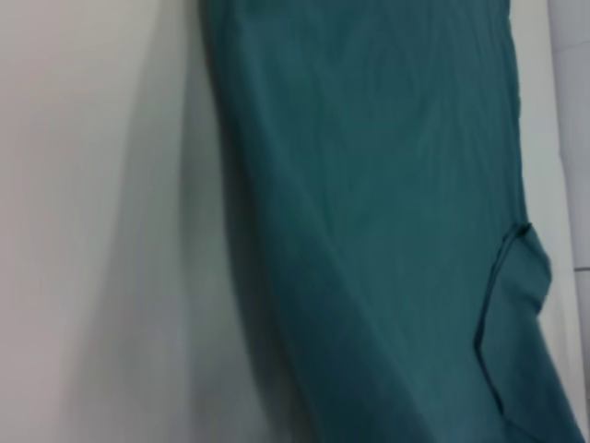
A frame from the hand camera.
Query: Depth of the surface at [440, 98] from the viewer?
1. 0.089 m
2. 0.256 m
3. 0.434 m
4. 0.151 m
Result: 3.
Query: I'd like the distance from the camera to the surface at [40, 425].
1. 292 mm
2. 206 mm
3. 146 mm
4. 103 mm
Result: 3.
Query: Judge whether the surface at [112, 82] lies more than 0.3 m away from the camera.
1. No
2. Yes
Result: 1.
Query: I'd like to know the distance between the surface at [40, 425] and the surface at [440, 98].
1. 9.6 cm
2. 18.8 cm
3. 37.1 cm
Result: 3.
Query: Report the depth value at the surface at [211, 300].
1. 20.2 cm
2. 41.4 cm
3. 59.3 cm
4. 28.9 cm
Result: 1.
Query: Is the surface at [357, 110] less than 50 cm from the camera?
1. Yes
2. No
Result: 1.
